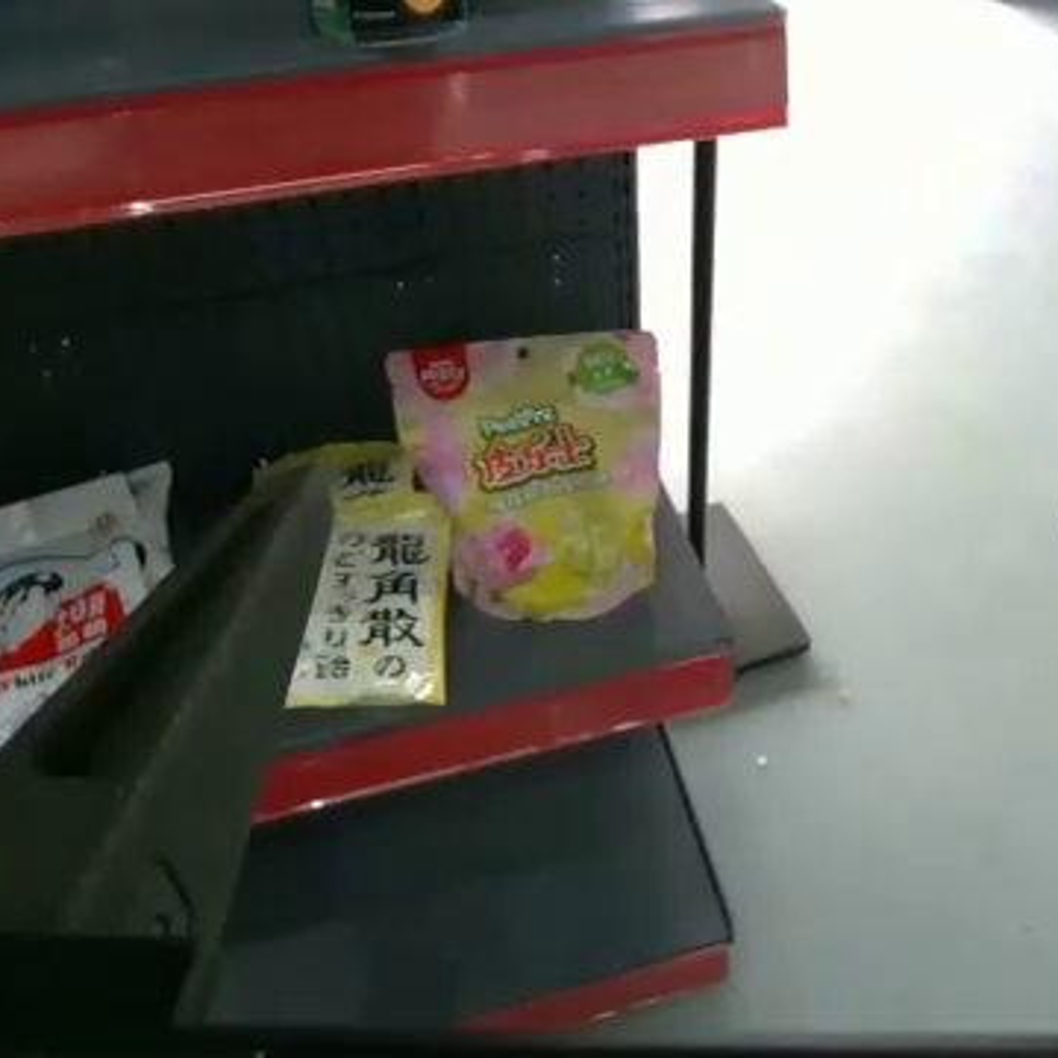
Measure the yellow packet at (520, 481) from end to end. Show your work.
Physical size ~ 15.4 cm
Edge pixels: (428, 489), (656, 470)
Apparent size = sqrt((656 - 428)**2 + (489 - 470)**2) = 229 px
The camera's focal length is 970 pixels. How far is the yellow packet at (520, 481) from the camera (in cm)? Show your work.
Distance from the camera = focal length * physical size / apparent size = 970 * 15.4 / 229 = 65.2 cm
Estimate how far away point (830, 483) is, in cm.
157.0
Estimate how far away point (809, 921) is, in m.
1.107
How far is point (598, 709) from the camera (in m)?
0.691
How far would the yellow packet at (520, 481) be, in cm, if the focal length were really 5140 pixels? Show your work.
Distance from the camera = focal length * physical size / apparent size = 5140 * 15.4 / 229 = 345.7 cm
